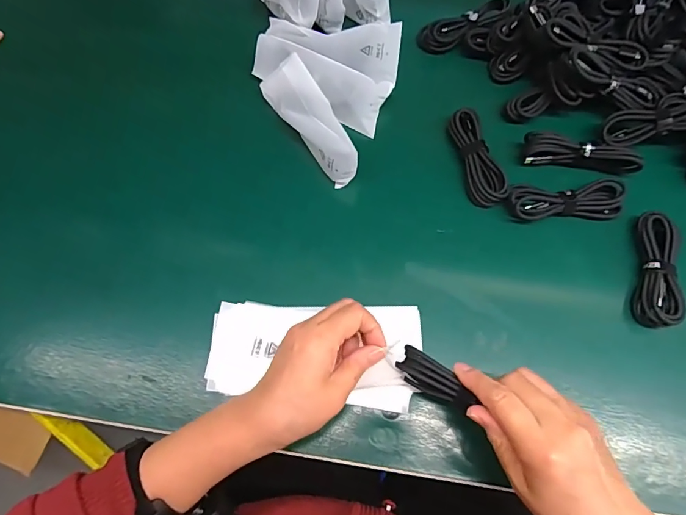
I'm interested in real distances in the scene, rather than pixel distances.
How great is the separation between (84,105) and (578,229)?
0.824m

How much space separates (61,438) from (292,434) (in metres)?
0.798

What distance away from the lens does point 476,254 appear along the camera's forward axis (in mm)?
408

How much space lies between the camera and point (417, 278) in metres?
0.401

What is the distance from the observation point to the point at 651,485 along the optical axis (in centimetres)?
33.8

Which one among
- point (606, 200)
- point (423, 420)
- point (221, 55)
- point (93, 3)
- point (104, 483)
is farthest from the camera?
point (221, 55)

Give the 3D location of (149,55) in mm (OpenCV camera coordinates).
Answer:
(-402, -421, 885)

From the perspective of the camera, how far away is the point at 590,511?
257 millimetres

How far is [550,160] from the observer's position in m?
0.430

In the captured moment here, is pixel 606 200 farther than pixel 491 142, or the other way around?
pixel 491 142

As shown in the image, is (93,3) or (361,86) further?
(93,3)

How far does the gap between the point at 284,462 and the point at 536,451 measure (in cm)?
26.1

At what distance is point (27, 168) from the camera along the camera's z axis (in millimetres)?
677

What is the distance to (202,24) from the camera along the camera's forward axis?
0.953 m

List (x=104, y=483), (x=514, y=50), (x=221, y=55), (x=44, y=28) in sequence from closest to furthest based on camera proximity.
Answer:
(x=104, y=483)
(x=514, y=50)
(x=44, y=28)
(x=221, y=55)

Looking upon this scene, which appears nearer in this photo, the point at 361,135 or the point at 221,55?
the point at 361,135

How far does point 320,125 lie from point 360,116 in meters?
0.049

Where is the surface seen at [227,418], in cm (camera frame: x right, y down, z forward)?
(-8.1, 11.3, 29.8)

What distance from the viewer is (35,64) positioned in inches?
26.34

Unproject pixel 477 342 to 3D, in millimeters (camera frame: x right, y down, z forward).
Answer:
(120, 75, 380)

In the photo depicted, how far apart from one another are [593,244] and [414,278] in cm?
17.8

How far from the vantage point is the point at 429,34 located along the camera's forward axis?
48.3cm

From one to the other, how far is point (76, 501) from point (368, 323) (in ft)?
0.748
